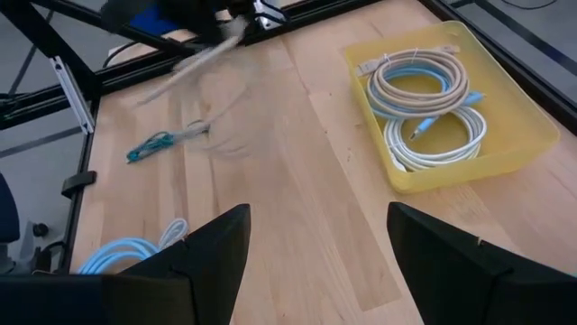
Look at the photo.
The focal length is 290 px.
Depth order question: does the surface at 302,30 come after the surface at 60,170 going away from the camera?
no

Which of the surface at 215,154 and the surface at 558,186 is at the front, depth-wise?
the surface at 558,186

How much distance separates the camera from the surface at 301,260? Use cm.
around 37.2 cm

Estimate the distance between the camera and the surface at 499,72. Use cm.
around 39.6 cm

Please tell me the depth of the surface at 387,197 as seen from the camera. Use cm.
around 39.5 cm

